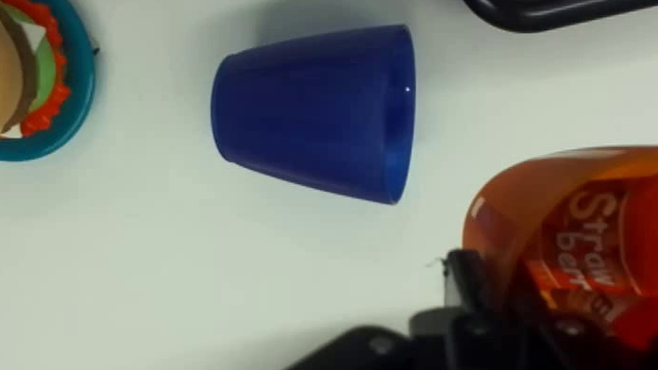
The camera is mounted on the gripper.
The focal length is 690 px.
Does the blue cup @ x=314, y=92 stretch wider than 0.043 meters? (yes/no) Yes
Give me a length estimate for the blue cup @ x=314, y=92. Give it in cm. Around 9.6 centimeters long.
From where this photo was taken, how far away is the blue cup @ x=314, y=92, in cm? 27.9 centimeters, roughly.
